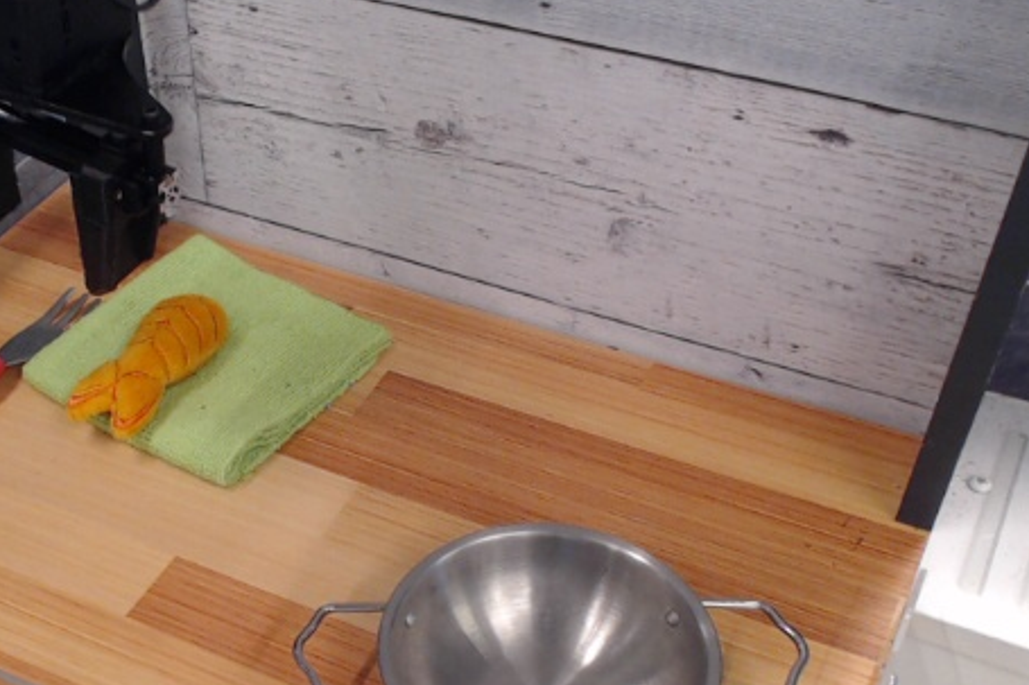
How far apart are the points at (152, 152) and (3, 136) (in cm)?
5.9
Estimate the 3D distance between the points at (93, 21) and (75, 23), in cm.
0.8
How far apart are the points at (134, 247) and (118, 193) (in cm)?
3.7
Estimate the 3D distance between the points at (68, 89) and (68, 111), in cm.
1.1
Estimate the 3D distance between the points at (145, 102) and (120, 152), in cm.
1.6
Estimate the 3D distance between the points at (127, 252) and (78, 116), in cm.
5.4
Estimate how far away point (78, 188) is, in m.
0.41
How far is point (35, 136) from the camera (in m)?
0.42
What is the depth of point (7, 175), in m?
0.46
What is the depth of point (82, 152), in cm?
41.1
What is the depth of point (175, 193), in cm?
41.2
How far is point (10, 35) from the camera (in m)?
0.38
